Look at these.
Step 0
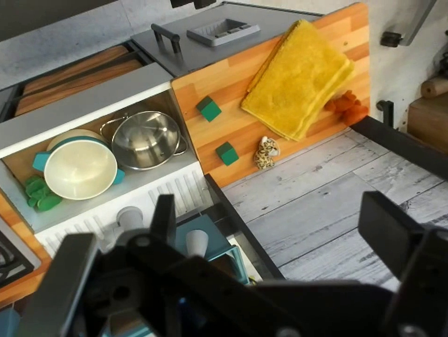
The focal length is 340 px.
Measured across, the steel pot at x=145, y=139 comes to 5.0 inches.
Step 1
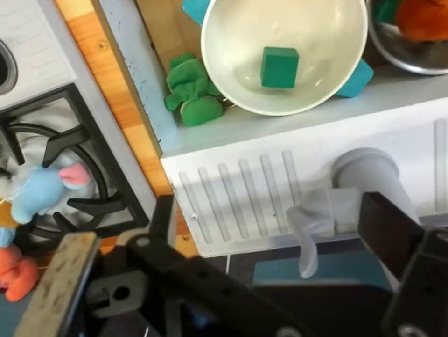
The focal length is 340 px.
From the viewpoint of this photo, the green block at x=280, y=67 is 12.0 inches away.
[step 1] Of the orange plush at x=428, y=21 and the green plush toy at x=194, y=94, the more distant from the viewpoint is the green plush toy.
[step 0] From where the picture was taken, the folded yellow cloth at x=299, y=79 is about 24.4 inches away.
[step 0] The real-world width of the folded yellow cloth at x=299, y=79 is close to 7.1 inches.
